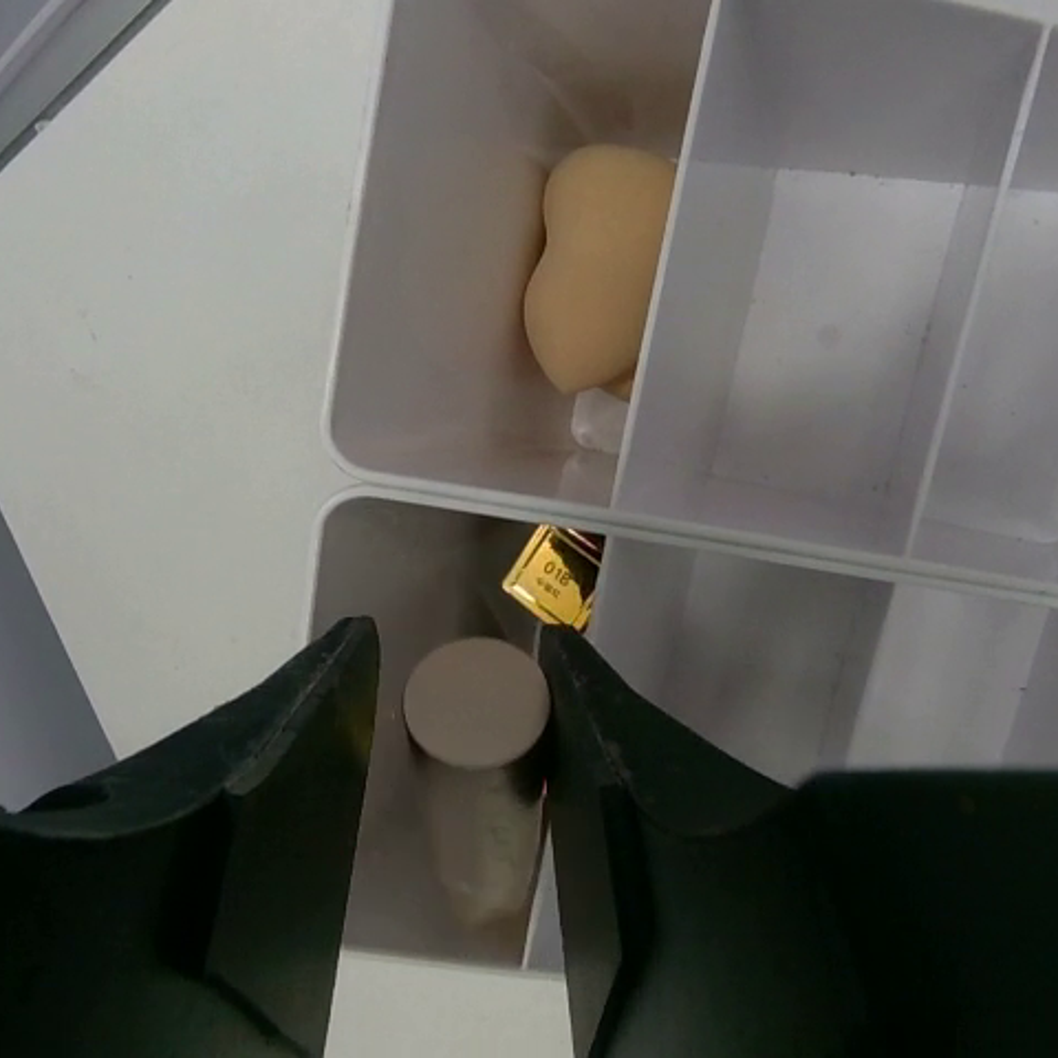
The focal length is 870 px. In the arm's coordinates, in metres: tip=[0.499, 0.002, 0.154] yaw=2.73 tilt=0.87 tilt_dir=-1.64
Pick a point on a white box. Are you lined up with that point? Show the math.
White box: at (664, 331)
Where the gripper would land if lowered vertically: (551, 598)
Offset right in the image ~ 0.031 m
Offset up in the image ~ 0.054 m
Image right, in the arm's axes = (cos(yaw), sin(yaw)) = (cos(2.73), sin(2.73)) = (-0.916, 0.400)
Image up, in the arm's axes = (-sin(yaw), cos(yaw)) = (-0.400, -0.916)
Move = offset right * image right + offset up * image up = 0.031 * (-0.916, 0.400) + 0.054 * (-0.400, -0.916) = (-0.050, -0.037) m
New position = tip + move = (0.499, 0.002) + (-0.050, -0.037) = (0.449, -0.035) m
Distance to move = sqrt((-0.050)**2 + (-0.037)**2) = 0.062 m
Lined up (within 0.02 m)? 0.062 >= 0.02, so no
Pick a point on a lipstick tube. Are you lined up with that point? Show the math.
Lipstick tube: at (466, 710)
Where the gripper would land if lowered vertically: (551, 598)
Offset right in the image ~ 0.012 m (measured in the arm's xy plane; from this camera angle, the point appears left of the landing spot)
Offset up in the image ~ -0.005 m
Image right, in the arm's axes = (cos(yaw), sin(yaw)) = (cos(2.73), sin(2.73)) = (-0.916, 0.400)
Image up, in the arm's axes = (-sin(yaw), cos(yaw)) = (-0.400, -0.916)
Move = offset right * image right + offset up * image up = 0.012 * (-0.916, 0.400) + (-0.005) * (-0.400, -0.916) = (-0.009, 0.009) m
New position = tip + move = (0.499, 0.002) + (-0.009, 0.009) = (0.490, 0.011) m
Distance to move = sqrt((-0.009)**2 + 0.009**2) = 0.013 m
Lined up (within 0.02 m)? 0.013 < 0.02, so yes
